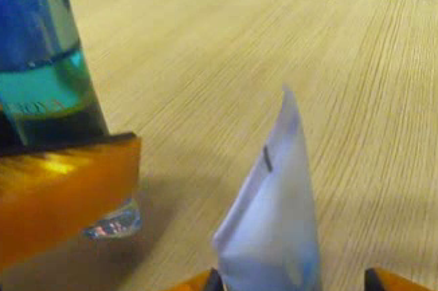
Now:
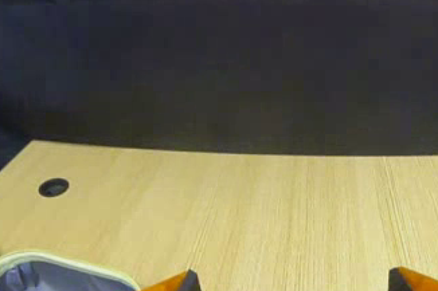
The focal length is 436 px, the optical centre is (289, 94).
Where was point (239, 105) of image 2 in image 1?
out of view
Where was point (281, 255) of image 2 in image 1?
[203, 62]
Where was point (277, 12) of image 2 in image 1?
out of view
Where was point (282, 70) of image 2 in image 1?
out of view
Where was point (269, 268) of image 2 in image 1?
[179, 73]
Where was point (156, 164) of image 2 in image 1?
out of view
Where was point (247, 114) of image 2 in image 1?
out of view
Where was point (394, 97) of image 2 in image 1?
out of view
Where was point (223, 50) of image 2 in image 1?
out of view
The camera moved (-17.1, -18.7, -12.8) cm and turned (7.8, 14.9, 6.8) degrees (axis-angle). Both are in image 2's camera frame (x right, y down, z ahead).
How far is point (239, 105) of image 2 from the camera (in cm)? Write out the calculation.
Same point in image 1: out of view, so can't triangulate
Estimated depth: about 61.7 cm
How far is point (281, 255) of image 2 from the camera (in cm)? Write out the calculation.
Same point in image 1: (203, 62)
Lens distortion: too large to triangulate
Estimated depth: about 49.4 cm
